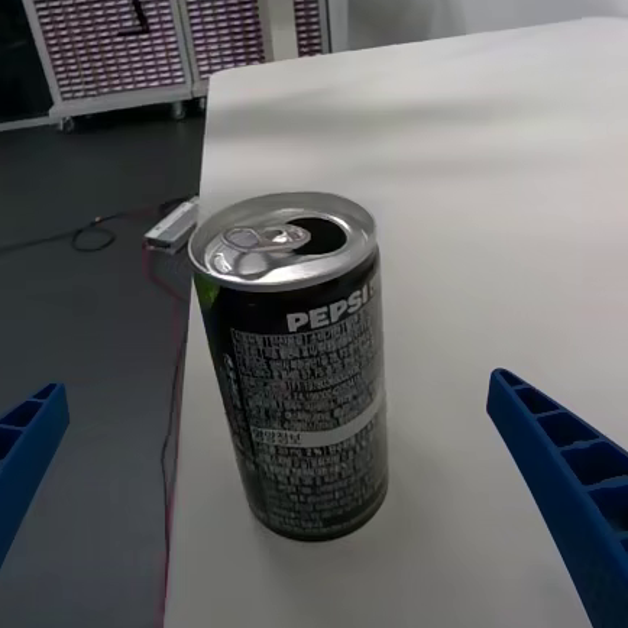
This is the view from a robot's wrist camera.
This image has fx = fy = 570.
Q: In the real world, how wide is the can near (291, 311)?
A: 48 mm
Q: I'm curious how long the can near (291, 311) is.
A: 111 mm
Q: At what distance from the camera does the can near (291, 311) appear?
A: 138 mm
